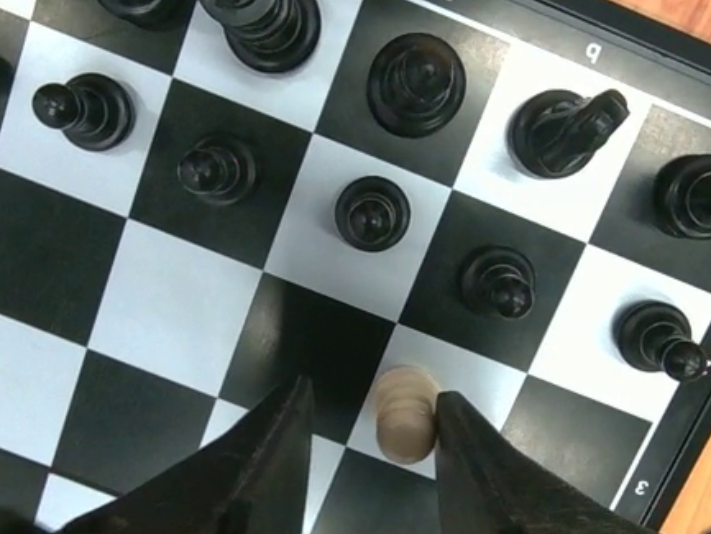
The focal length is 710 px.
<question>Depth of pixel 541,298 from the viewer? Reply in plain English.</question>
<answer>From the look of it, pixel 541,298 is 0.154 meters from the camera.</answer>
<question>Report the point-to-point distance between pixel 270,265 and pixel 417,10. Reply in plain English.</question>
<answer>Straight-line distance, pixel 270,265 to pixel 417,10: 0.061 meters.</answer>
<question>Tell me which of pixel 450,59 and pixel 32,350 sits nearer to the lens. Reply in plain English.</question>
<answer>Between pixel 450,59 and pixel 32,350, the lens is nearest to pixel 450,59.</answer>
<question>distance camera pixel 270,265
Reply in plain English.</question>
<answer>Pixel 270,265 lies at roughly 0.156 meters from the camera.</answer>
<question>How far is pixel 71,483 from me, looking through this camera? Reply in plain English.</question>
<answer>Measured from the camera, pixel 71,483 is 0.167 meters away.</answer>
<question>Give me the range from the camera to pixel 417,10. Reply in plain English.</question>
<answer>Along the camera's viewing axis, pixel 417,10 is 0.147 meters out.</answer>
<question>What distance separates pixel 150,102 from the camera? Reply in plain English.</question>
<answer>The depth of pixel 150,102 is 0.153 meters.</answer>
